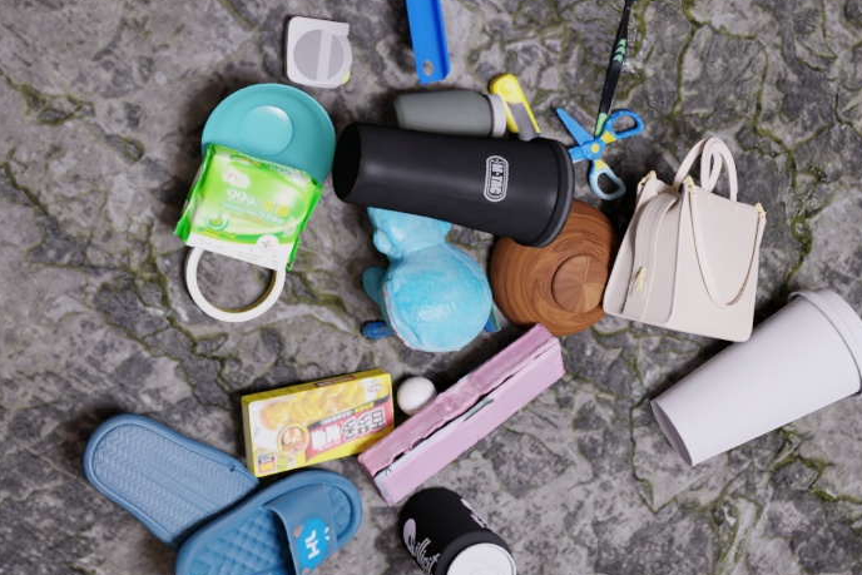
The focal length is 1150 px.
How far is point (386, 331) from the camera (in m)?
1.16
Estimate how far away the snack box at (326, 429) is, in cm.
112.7
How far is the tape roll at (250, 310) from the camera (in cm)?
109.5
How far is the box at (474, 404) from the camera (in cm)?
116.1
